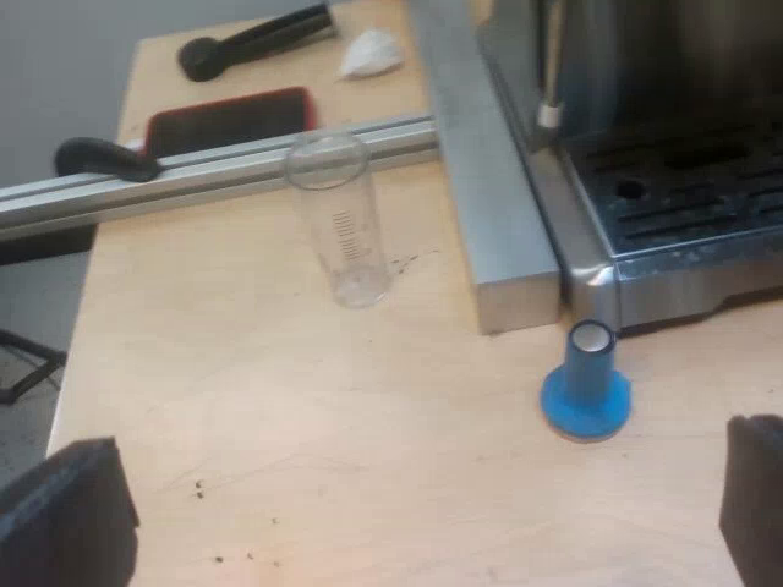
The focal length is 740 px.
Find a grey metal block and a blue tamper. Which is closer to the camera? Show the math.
Grey metal block: at (485, 184), depth ≈ 49.8 cm
Blue tamper: at (587, 395), depth ≈ 40.4 cm
Compare the depths: 40.4 < 49.8
Closer: blue tamper
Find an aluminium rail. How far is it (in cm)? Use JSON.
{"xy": [182, 171], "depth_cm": 59.4}
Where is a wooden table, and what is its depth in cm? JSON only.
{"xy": [306, 465], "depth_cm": 43.6}
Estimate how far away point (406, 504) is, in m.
0.412
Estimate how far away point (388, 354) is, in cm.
48.1
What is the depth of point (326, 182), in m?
0.472
